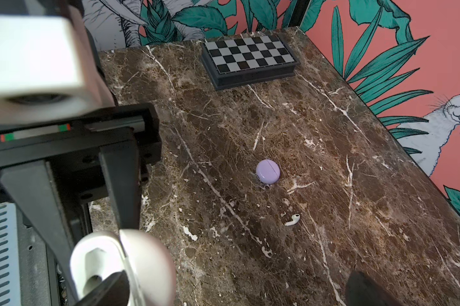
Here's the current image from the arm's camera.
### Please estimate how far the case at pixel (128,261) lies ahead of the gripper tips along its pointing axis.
About 0.7 cm

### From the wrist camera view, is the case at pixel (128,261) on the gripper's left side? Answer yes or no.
Yes

